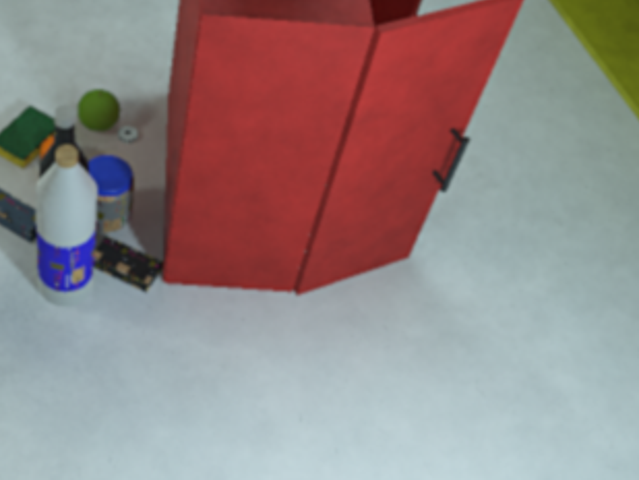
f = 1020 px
Q: depth from camera for pixel (491, 108)
A: Maybe 6.7 feet.
Q: I wonder if pixel (164, 439) is further away from the camera than the sponge at (23, 137). True or false?
A: False.
Q: Estimate the true distance between the sponge at (23, 137) and pixel (240, 168).
A: About 1.7 feet, straight-line.
